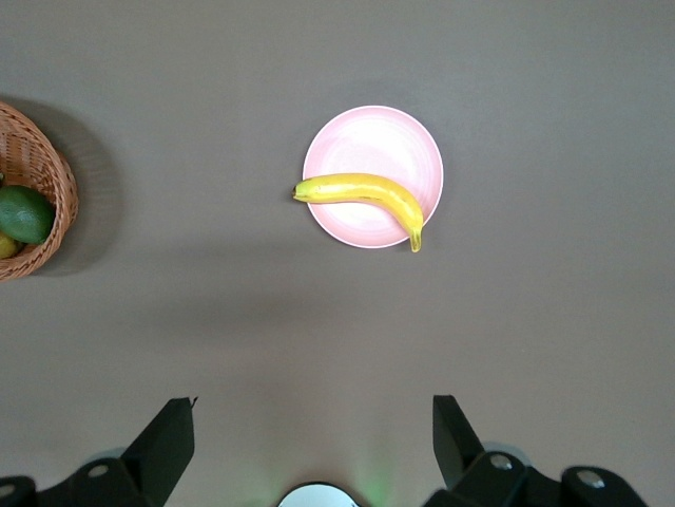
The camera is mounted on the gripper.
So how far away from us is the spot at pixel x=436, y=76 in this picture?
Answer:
About 572 millimetres.
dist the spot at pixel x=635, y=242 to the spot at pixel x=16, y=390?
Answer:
About 1008 millimetres.
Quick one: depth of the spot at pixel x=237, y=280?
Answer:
About 625 millimetres.
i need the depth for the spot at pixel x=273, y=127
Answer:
About 582 millimetres.
